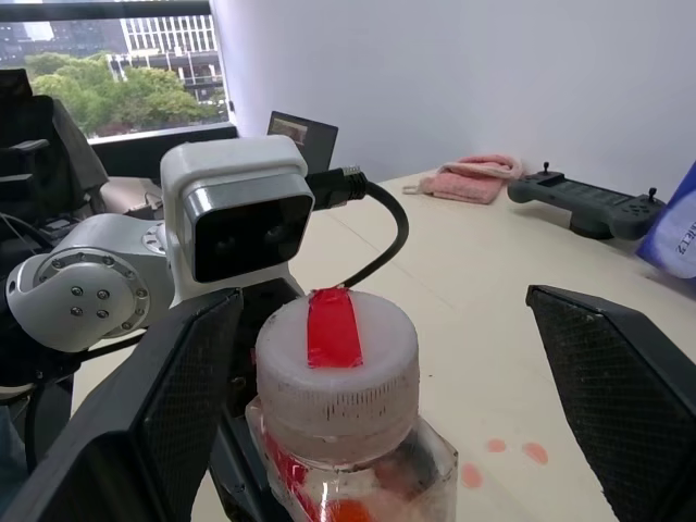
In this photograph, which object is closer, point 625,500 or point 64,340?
point 625,500

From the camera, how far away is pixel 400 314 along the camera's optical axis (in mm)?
106

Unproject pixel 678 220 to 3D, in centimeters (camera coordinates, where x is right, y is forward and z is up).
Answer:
(36.8, 46.4, 4.8)

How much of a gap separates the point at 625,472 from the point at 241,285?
0.452 feet

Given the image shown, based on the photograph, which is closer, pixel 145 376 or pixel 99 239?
pixel 145 376

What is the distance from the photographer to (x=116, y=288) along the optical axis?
0.216m

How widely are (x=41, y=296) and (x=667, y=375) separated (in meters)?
0.247

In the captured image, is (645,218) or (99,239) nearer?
(99,239)

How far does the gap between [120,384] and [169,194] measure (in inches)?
3.18

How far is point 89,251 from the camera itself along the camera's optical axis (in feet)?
0.685

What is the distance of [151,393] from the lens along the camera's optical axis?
6.1 centimetres

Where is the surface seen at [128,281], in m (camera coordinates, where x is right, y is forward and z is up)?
(-0.110, 0.218, -0.009)

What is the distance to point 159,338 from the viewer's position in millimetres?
73

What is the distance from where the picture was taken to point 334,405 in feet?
0.289

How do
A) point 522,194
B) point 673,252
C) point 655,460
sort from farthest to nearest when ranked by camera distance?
point 522,194 → point 673,252 → point 655,460

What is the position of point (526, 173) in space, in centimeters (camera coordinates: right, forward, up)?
(34.0, 78.5, 16.6)

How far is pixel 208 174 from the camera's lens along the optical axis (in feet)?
0.429

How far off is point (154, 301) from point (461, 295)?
0.359 meters

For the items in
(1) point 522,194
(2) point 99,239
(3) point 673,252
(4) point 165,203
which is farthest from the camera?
(1) point 522,194

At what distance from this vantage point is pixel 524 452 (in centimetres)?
31.7

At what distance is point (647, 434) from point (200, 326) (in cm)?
7.6

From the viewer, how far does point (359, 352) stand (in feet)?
0.307

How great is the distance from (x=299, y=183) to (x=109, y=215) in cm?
15.1
